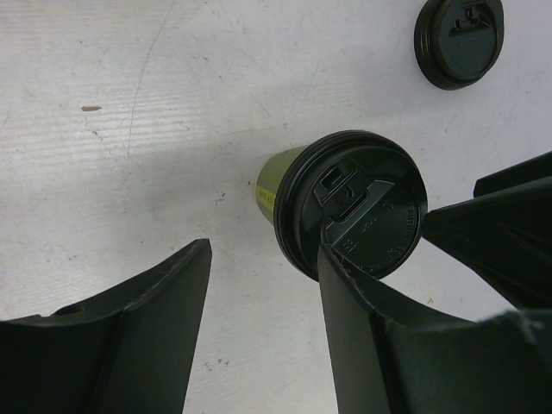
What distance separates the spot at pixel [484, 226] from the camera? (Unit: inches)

approx. 5.2 in

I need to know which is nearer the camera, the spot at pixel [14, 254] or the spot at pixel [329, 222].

the spot at pixel [329, 222]

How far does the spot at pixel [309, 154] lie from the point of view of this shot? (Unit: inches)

approx. 7.1 in

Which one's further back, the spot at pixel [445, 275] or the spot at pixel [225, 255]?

the spot at pixel [445, 275]

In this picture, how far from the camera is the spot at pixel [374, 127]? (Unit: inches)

approx. 12.4 in

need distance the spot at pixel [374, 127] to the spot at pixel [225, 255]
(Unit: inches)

approx. 7.1 in

